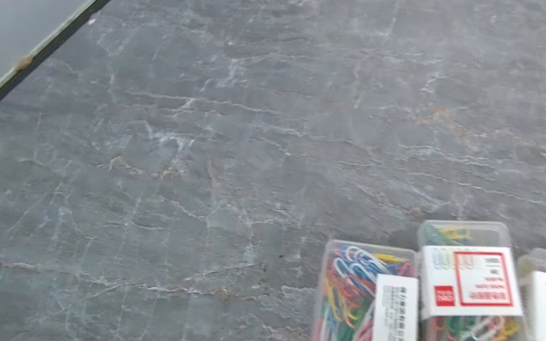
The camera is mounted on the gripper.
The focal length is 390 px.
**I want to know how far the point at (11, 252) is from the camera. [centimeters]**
Approximately 24.5 cm

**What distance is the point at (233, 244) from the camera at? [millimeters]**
Approximately 233 mm

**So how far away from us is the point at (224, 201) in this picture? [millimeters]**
Approximately 248 mm

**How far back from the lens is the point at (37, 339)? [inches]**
Approximately 8.6 in

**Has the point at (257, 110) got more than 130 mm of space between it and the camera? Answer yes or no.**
Yes

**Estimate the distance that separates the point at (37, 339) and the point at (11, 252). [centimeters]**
Approximately 5.0 cm

